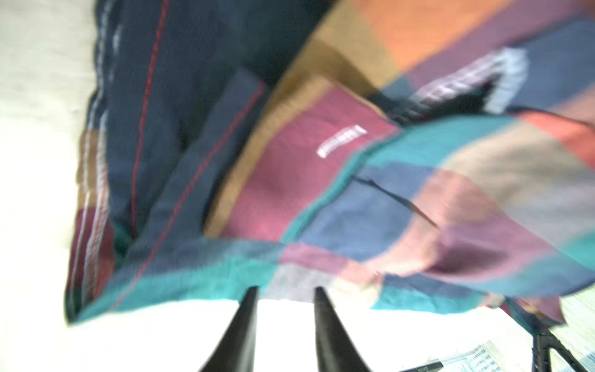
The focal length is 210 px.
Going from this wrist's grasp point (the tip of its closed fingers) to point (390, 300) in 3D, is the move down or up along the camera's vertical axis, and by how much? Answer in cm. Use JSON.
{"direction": "down", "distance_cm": 4.8}

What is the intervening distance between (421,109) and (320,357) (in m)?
0.098

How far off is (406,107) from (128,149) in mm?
105

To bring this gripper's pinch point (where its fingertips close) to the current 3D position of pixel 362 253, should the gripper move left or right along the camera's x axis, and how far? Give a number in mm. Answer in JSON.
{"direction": "right", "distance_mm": 48}

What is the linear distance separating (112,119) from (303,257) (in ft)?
0.367

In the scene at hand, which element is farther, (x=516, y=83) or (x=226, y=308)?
(x=226, y=308)

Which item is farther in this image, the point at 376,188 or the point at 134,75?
the point at 376,188

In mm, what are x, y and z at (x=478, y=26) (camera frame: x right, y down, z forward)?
(59, -44, 64)

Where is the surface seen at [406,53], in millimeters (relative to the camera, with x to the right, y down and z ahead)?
(39, -39, 68)

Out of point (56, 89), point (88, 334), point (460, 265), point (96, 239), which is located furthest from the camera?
point (460, 265)

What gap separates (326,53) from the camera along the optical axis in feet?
0.225

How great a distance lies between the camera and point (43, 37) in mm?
58

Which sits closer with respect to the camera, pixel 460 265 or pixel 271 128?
pixel 271 128

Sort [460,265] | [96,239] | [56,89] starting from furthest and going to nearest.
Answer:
[460,265], [96,239], [56,89]

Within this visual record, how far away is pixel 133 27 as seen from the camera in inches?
2.40

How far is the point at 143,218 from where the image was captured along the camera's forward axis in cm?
9.0

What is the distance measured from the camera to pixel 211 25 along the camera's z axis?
2.50 inches

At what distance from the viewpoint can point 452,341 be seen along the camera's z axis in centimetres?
44.4

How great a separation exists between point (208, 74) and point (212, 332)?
0.554 ft

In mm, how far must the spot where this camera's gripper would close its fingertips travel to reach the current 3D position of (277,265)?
34

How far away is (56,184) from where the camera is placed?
0.253 ft

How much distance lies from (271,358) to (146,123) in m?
0.237

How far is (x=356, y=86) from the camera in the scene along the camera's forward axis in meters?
0.074

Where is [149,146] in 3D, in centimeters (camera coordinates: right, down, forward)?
(-5.1, -1.2, 7.8)

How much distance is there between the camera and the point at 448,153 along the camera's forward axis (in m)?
0.096

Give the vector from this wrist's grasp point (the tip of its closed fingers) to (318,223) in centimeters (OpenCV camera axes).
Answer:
(1.8, -2.9, 1.7)

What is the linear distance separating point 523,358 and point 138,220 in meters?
0.946
